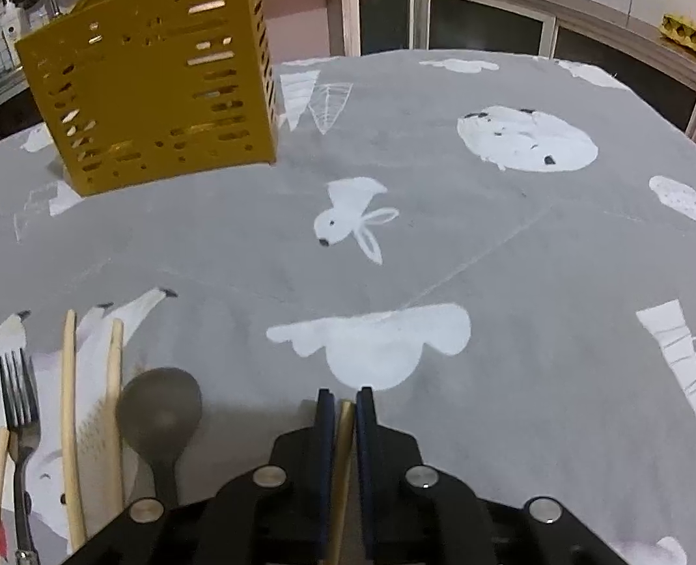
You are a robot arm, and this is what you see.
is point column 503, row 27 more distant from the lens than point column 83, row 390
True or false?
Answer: True.
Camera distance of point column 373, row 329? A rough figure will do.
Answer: Roughly 16 cm from the viewpoint.
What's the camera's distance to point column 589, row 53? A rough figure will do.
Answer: The camera is 86 cm from point column 589, row 53.
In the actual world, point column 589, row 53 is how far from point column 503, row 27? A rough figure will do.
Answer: Just about 29 cm.
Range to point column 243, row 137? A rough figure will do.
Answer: Roughly 23 cm from the viewpoint.
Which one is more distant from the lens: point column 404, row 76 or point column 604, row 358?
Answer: The more distant is point column 404, row 76.
